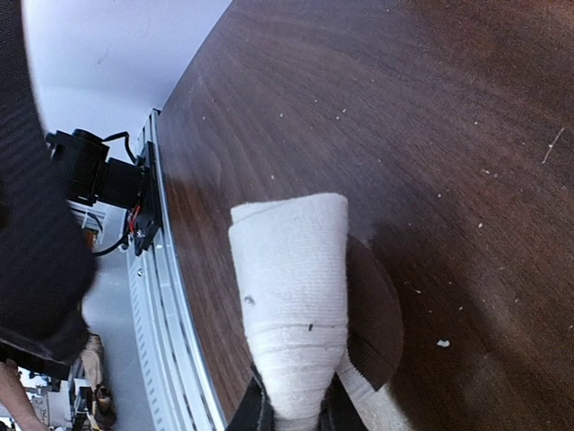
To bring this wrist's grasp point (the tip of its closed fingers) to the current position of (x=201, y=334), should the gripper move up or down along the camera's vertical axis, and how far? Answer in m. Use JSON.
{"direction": "down", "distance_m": 0.040}

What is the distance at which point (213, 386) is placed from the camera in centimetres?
19.3

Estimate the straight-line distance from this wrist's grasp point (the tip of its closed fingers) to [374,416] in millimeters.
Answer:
52

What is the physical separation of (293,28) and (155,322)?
31.5cm

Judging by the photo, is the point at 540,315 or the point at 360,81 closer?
the point at 540,315

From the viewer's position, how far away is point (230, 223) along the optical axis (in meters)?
0.22

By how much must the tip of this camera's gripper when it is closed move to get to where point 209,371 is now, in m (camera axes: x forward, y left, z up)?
(0.107, 0.063, -0.062)

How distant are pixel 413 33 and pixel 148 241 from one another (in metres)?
0.34

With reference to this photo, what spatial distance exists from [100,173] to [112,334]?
0.814 feet

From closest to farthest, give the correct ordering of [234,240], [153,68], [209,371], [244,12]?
[234,240] < [209,371] < [244,12] < [153,68]

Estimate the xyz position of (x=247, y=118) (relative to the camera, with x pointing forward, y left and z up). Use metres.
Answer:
(0.248, 0.037, 0.080)

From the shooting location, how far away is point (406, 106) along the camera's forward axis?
0.14m

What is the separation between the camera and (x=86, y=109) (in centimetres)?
46.9

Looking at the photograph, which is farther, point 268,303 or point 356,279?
point 356,279

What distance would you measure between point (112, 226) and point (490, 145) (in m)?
0.60

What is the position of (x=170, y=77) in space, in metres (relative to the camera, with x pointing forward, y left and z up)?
(0.505, 0.228, 0.256)

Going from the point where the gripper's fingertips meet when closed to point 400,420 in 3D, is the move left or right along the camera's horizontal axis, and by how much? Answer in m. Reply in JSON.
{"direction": "right", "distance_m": 0.044}

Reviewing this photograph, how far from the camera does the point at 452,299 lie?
0.10 meters

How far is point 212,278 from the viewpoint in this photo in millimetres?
224

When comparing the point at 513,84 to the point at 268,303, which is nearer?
the point at 268,303

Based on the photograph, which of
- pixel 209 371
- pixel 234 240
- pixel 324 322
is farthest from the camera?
pixel 209 371

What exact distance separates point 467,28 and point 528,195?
0.10m

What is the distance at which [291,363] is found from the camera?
0.07 metres

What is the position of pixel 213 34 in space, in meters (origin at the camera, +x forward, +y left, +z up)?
(0.406, 0.121, 0.277)

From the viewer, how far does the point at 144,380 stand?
0.889 ft

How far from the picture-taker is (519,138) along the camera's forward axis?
9.6 cm

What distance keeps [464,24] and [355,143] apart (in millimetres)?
92
